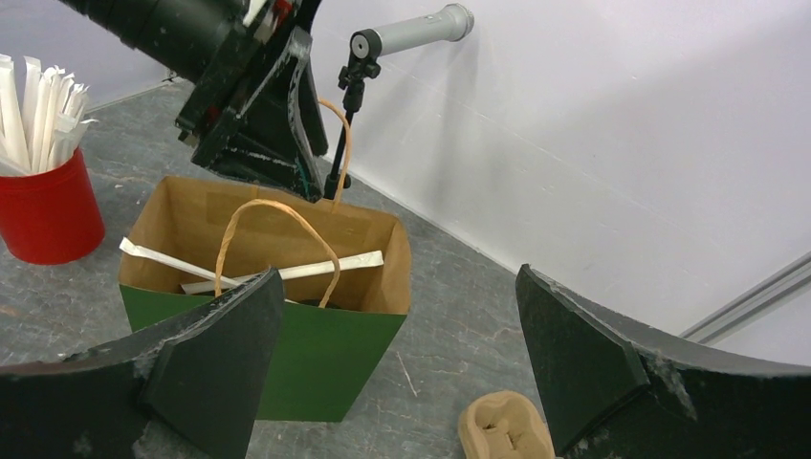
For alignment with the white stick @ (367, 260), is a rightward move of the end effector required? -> no
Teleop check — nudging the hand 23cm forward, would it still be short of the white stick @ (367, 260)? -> no
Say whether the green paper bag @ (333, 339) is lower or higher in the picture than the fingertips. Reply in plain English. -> The green paper bag @ (333, 339) is lower in the picture.
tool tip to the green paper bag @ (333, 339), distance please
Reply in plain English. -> The straight-line distance between the gripper tips and the green paper bag is 22.4cm.
